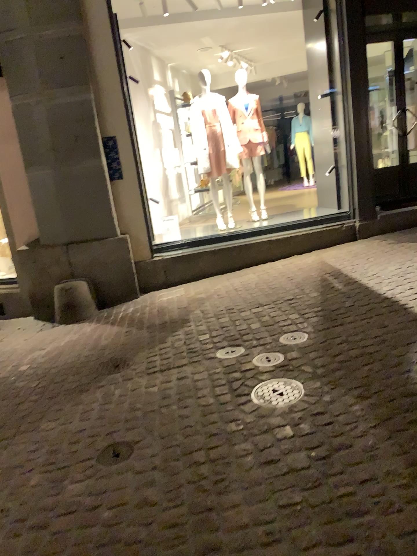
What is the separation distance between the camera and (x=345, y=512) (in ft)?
5.48

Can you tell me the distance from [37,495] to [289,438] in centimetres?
120

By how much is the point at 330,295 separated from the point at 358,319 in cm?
63

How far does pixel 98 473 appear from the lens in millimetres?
2195

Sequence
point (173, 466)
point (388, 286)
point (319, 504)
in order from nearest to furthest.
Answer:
point (319, 504) < point (173, 466) < point (388, 286)

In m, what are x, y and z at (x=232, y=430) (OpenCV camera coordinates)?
(0.13, 0.80, 2.32)

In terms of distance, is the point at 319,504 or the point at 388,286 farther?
the point at 388,286

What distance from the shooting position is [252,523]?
5.59 ft

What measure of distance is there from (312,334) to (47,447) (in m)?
1.87

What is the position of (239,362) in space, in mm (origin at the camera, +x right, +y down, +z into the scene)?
(211, 609, 3090)

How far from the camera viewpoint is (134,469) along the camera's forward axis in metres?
2.17

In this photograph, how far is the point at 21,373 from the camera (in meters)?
3.71

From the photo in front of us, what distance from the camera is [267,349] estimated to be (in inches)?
126

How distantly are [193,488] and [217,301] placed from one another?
2.52 meters

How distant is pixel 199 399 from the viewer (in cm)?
270

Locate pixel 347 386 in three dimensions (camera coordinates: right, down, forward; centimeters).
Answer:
(76, 63, 251)

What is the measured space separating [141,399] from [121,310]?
6.51 feet

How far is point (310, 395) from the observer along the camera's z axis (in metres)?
2.51

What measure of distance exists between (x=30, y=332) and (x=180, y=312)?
64.2 inches

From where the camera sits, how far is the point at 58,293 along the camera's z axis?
4.91 meters

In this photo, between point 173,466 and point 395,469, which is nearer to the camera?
point 395,469

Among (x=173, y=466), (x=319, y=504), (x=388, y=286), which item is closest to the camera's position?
(x=319, y=504)
